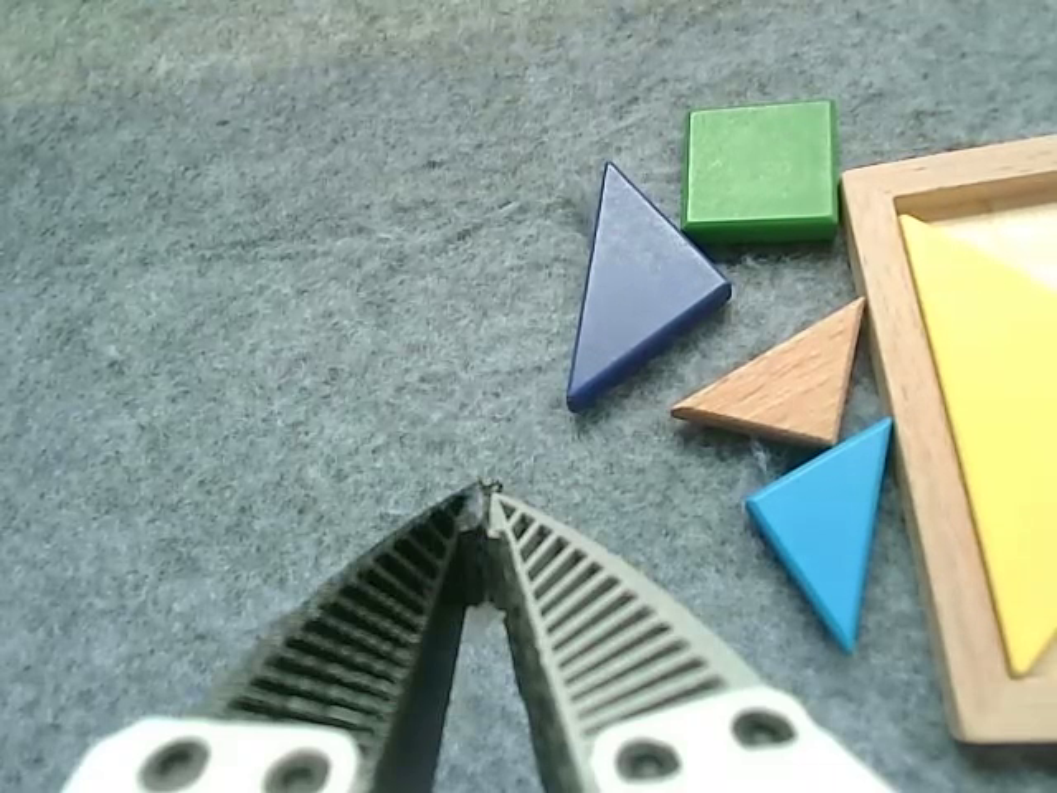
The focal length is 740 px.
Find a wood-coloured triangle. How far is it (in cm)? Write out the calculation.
Position in the image: (785, 392)
Edges: (766, 352), (820, 447)
Size in the image = sqrt((820 - 766)**2 + (447 - 352)**2) = 109 px
Physical size ~ 2.3 cm
Depth = focal length * physical size / size in the image = 740 * 2.3 / 109 = 15.6 cm
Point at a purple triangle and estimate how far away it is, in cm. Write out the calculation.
Position in the image: (636, 286)
Edges: (587, 286), (719, 308)
Size in the image = sqrt((719 - 587)**2 + (308 - 286)**2) = 134 px
Physical size ~ 3.1 cm
Depth = focal length * physical size / size in the image = 740 * 3.1 / 134 = 17.1 cm
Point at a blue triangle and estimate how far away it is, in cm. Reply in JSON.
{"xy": [829, 517], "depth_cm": 14.6}
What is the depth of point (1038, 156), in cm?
15.9
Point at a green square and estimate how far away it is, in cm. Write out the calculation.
Position in the image: (760, 166)
Edges: (683, 174), (837, 171)
Size in the image = sqrt((837 - 683)**2 + (174 - 171)**2) = 154 px
Physical size ~ 3.4 cm
Depth = focal length * physical size / size in the image = 740 * 3.4 / 154 = 16.3 cm
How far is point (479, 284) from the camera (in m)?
0.195
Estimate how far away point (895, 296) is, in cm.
15.7
